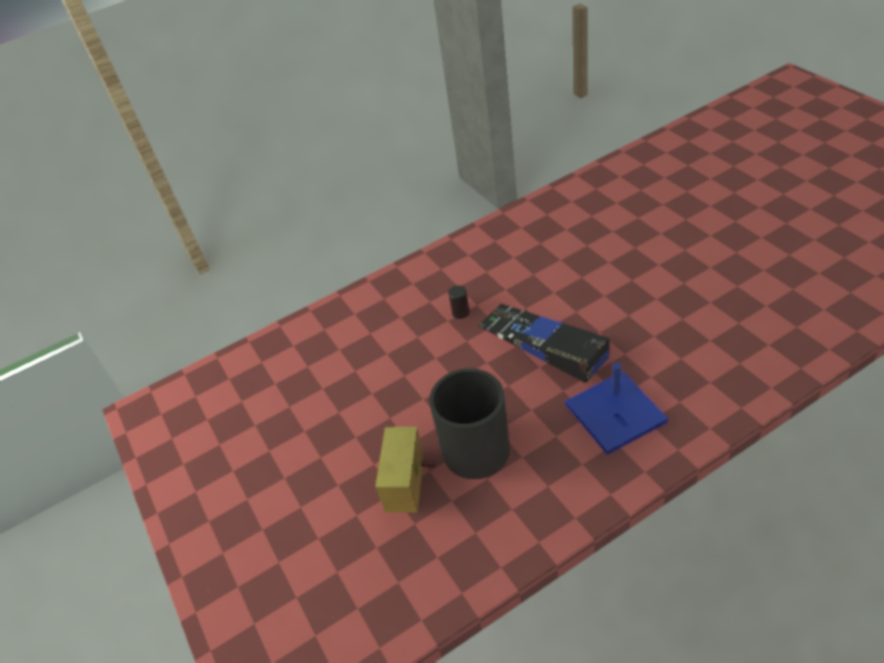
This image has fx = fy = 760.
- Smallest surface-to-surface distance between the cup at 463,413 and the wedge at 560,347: 11.5 centimetres
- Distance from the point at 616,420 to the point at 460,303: 26.3 centimetres
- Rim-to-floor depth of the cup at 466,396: 9.4 centimetres
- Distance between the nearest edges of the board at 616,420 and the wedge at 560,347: 1.4 centimetres
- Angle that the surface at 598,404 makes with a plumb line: 90°
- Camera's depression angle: 46°
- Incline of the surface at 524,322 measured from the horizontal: 12°
